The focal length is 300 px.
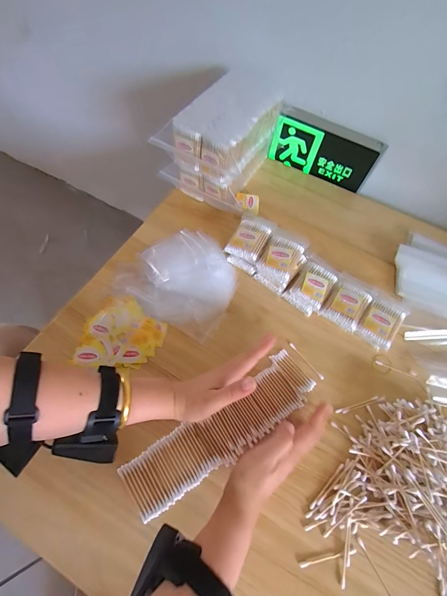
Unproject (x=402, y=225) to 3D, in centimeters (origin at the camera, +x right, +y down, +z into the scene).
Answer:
(35.2, -14.2, 58.2)

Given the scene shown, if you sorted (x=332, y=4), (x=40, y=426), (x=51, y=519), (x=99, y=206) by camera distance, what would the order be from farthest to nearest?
(x=99, y=206) > (x=332, y=4) > (x=51, y=519) > (x=40, y=426)

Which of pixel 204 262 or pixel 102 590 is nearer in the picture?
pixel 102 590

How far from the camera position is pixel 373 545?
363 millimetres

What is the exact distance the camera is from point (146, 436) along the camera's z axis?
1.339ft

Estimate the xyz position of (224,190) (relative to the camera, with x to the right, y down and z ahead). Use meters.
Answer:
(0.002, -0.195, 0.538)

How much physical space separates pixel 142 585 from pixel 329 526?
0.23m

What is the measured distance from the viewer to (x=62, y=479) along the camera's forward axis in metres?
0.38

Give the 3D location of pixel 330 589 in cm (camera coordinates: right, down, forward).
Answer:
(12.3, 33.6, 34.1)

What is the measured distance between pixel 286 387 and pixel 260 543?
0.19 meters

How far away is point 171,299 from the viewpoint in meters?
0.49

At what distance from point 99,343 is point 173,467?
0.21 m

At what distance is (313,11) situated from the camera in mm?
434

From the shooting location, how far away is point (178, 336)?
477mm

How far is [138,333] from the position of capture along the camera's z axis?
1.531 feet

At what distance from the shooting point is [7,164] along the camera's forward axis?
131.1 cm

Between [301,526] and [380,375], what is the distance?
23.9 centimetres

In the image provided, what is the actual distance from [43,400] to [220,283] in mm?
300

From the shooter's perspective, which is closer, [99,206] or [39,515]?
[39,515]

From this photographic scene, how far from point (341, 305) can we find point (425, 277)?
172 millimetres

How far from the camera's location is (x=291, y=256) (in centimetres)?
49.3

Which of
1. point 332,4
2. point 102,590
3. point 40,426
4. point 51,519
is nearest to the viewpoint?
point 40,426
